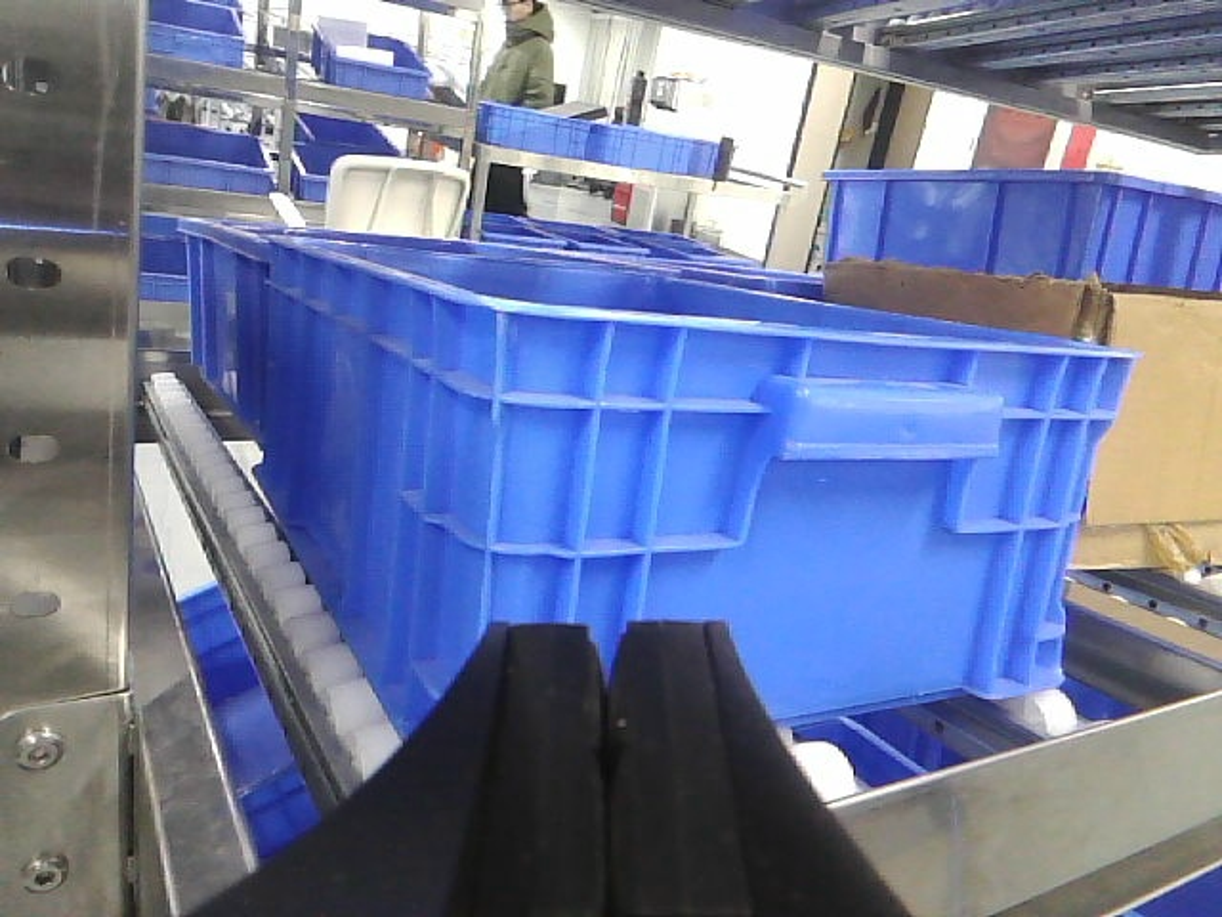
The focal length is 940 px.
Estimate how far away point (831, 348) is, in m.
0.331
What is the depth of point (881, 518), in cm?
37.3
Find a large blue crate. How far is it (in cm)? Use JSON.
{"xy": [650, 480], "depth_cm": 31.0}
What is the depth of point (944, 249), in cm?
123.0
